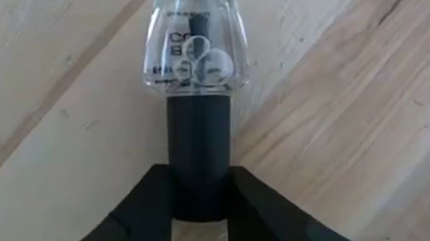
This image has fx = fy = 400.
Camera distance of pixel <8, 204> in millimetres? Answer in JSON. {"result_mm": 93}
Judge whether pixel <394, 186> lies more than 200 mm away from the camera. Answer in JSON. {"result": false}
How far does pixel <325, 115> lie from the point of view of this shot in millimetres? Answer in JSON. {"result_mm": 100}
